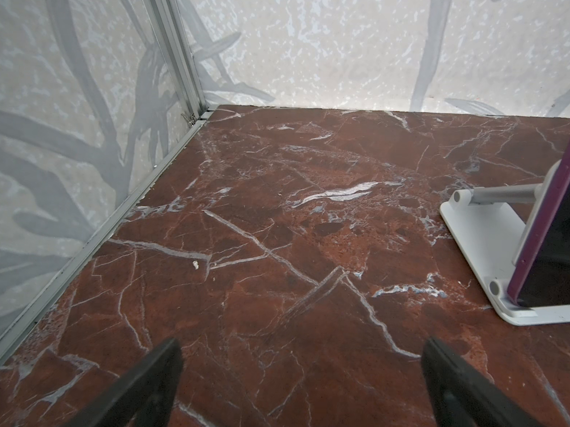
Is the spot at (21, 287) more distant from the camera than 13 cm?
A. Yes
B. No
A. Yes
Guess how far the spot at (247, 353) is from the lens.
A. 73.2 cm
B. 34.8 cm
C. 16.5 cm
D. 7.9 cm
C. 16.5 cm
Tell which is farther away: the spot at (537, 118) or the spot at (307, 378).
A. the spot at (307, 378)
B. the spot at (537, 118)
B. the spot at (537, 118)
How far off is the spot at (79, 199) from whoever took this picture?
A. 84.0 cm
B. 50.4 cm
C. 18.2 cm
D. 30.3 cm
D. 30.3 cm
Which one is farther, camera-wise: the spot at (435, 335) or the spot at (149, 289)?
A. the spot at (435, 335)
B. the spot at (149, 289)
B. the spot at (149, 289)
